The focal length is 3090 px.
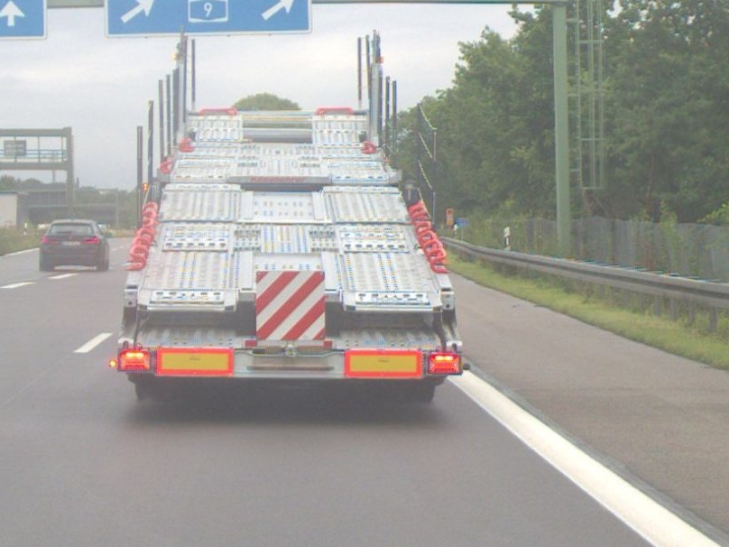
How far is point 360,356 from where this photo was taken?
22.0 m

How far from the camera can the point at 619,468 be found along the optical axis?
63.4ft

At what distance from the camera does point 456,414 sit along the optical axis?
21803mm

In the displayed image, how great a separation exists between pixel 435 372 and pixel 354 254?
3.59m

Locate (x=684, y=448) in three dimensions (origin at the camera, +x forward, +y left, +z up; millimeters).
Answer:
(21034, -2161, -1174)

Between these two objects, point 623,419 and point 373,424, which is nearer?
point 373,424

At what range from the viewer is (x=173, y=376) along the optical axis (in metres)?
21.7

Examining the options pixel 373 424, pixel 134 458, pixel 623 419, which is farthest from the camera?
pixel 623 419

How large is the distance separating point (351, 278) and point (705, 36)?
155ft

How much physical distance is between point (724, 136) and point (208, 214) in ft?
164

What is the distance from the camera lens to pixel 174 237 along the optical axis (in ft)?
81.2

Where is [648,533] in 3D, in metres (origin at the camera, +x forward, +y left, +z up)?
(15.40, -1.41, -1.28)

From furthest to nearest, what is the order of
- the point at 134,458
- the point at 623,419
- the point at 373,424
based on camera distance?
the point at 623,419, the point at 373,424, the point at 134,458

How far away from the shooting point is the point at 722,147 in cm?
7714

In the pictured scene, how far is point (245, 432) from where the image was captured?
21.7 m

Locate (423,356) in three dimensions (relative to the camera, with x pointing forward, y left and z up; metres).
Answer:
(21.84, -0.41, -0.59)

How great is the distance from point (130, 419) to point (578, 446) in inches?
151

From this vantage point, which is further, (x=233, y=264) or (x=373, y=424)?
(x=233, y=264)

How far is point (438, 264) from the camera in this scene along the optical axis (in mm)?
24183

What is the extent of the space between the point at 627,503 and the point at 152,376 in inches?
219

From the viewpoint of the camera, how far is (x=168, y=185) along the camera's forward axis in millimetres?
28382

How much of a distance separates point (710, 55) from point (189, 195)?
40811 millimetres

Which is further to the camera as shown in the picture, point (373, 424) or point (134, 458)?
point (373, 424)
